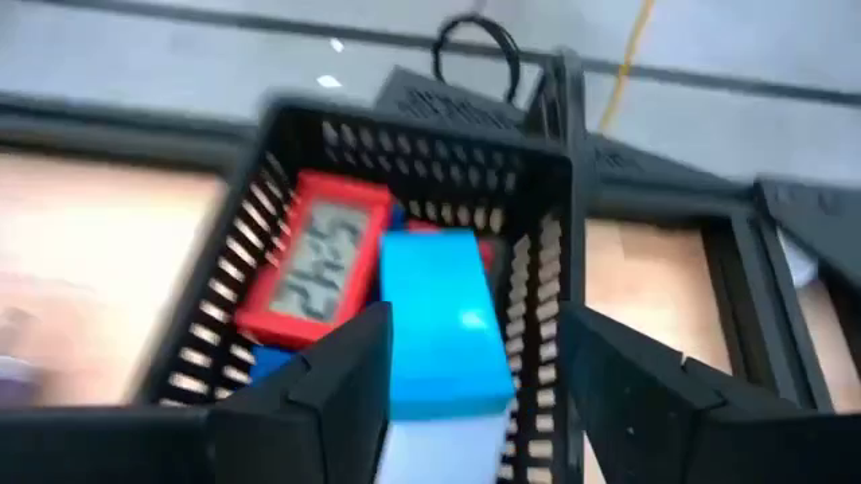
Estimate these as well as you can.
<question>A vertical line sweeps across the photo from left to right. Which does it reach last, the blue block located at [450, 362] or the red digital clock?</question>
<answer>The blue block.</answer>
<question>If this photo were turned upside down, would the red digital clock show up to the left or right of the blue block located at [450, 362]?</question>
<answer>Right.</answer>
